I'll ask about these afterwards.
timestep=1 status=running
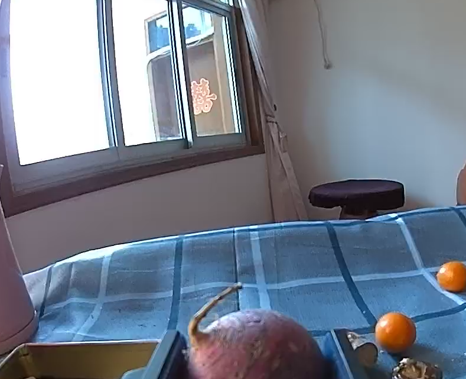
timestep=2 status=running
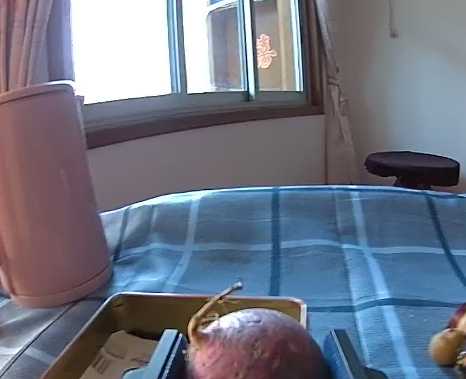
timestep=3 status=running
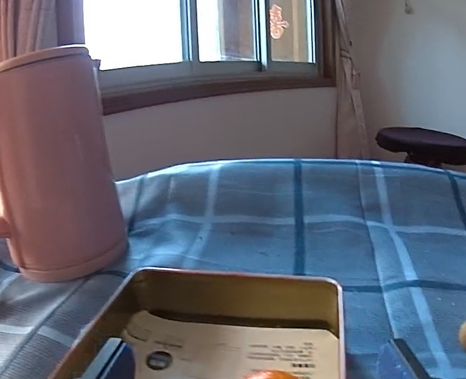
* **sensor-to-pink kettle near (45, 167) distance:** 0.31 metres
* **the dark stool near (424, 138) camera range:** 1.89 metres
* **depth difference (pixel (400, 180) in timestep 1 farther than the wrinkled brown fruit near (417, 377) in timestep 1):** 2.16 metres
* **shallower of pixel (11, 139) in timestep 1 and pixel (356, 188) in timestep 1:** Pixel (11, 139) in timestep 1
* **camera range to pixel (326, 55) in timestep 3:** 2.22 metres
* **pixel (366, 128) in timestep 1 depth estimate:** 2.42 metres
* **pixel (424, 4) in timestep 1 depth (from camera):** 2.03 metres
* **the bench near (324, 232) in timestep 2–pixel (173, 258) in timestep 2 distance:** 0.18 metres
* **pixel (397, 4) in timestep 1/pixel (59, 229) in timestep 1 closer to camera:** Pixel (59, 229) in timestep 1
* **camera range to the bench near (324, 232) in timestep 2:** 0.41 metres
